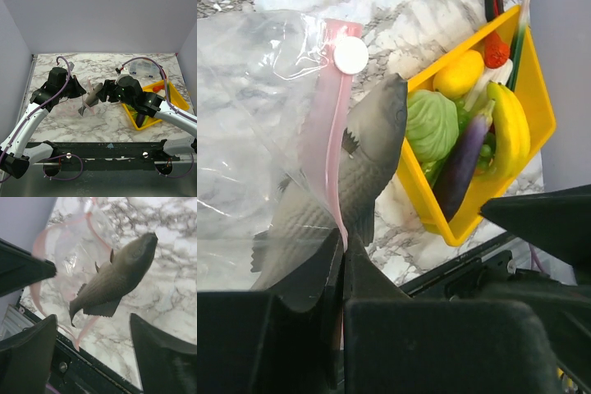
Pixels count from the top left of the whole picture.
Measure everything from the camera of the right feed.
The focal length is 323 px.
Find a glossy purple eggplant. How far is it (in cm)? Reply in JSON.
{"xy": [462, 163], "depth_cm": 47.0}
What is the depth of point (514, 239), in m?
0.678
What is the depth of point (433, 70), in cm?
43.8
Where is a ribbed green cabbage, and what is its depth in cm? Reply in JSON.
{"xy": [431, 123], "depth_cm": 40.9}
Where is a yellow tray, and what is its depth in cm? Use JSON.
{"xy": [466, 221], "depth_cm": 50.8}
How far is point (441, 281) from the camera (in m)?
0.559
